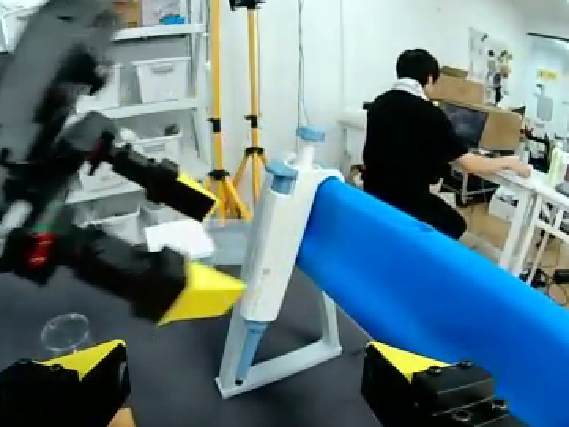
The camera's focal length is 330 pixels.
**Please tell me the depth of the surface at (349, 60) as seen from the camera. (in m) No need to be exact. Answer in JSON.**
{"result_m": 2.6}

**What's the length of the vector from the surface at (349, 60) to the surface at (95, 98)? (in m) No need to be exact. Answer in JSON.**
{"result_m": 2.0}

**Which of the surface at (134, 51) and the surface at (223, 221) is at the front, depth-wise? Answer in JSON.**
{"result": "surface at (223, 221)"}

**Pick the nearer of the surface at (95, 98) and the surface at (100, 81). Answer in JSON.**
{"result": "surface at (100, 81)"}

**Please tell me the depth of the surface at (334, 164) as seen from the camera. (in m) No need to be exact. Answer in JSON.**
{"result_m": 2.9}

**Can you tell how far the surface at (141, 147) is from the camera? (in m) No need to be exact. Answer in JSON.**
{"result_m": 1.6}

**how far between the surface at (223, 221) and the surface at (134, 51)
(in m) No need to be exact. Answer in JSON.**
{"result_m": 1.7}

